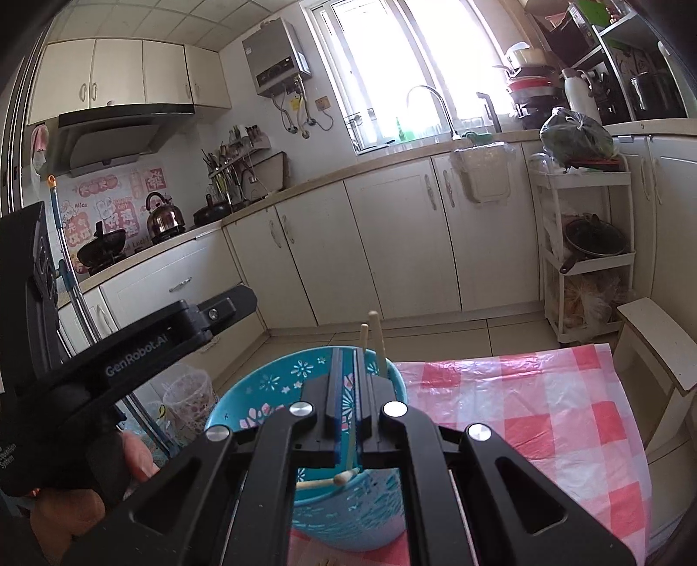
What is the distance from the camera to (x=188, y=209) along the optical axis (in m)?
1.601

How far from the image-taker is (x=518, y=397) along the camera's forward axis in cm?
24.6

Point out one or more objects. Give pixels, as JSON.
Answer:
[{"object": "thin pale stick", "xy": [351, 440]}]

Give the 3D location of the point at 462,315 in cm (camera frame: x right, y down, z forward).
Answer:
(50.1, 10.5, 110.4)

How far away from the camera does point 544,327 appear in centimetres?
87.4

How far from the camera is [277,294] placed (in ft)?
4.577

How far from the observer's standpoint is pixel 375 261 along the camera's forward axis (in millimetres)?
1132

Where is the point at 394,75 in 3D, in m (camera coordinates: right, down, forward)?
(0.276, -1.286, 1.190)

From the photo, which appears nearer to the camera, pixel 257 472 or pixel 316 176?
pixel 257 472

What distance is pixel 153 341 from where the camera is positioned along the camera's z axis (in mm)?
66

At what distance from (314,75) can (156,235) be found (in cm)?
134.1

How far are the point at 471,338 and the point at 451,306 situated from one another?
16.5 centimetres

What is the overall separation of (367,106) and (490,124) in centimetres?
73.3

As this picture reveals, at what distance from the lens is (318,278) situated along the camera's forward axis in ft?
4.163

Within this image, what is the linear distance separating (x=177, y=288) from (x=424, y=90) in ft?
5.473

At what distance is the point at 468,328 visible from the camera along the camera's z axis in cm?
107.9

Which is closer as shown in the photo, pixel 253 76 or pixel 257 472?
pixel 257 472

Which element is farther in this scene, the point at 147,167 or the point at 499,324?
the point at 147,167
